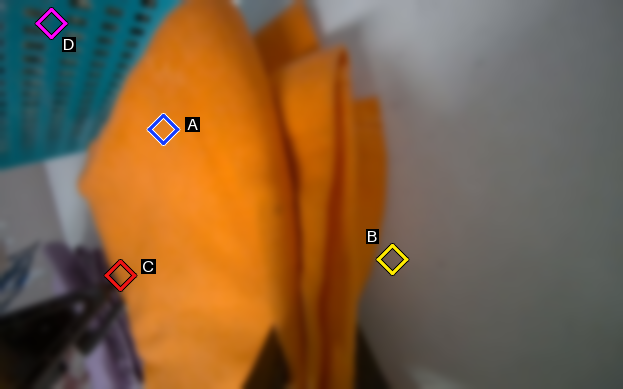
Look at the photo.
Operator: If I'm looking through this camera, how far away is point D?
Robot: approx. 11.6cm
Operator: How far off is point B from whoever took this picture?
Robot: approx. 8.5cm
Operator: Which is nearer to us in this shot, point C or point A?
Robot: point A
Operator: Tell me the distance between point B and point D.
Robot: approx. 20.4cm
